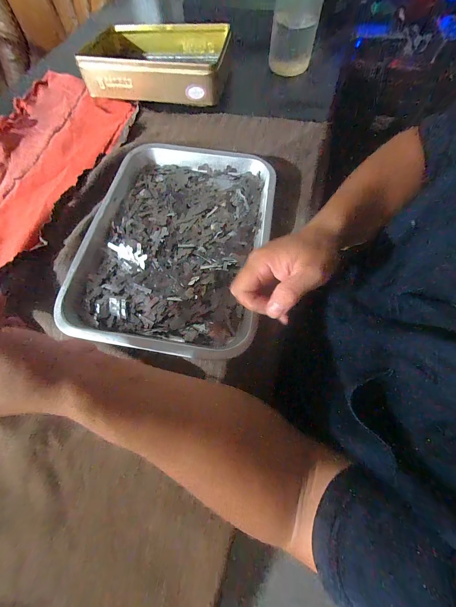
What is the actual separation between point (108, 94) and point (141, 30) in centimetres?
19.8

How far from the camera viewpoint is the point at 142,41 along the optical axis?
1.859 feet

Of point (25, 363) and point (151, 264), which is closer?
point (25, 363)

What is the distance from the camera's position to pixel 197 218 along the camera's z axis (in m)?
0.388

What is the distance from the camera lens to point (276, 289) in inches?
8.65

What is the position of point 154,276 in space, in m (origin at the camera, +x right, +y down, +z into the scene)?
(-0.106, -0.039, 0.341)

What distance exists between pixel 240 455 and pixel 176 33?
84.1cm

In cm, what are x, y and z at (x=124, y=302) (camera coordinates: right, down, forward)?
(-14.3, -0.1, 32.5)

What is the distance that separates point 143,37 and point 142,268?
24.50 inches

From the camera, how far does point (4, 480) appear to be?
0.864ft

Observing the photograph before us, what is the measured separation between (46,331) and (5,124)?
0.501 meters

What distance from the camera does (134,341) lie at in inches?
11.34

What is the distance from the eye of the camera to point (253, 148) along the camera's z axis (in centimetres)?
46.4

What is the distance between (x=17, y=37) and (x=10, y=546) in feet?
6.177

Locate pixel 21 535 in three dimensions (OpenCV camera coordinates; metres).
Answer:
(-0.215, 0.243, 0.247)

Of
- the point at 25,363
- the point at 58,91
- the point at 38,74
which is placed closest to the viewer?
the point at 25,363

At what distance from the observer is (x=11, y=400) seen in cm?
16.5

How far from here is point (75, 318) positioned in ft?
1.012

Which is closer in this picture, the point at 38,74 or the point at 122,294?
the point at 122,294

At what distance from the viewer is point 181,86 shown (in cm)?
47.5

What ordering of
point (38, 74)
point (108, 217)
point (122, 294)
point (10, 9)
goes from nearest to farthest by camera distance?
1. point (122, 294)
2. point (108, 217)
3. point (10, 9)
4. point (38, 74)

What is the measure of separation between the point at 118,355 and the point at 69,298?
0.106 m

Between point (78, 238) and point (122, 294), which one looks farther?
point (78, 238)
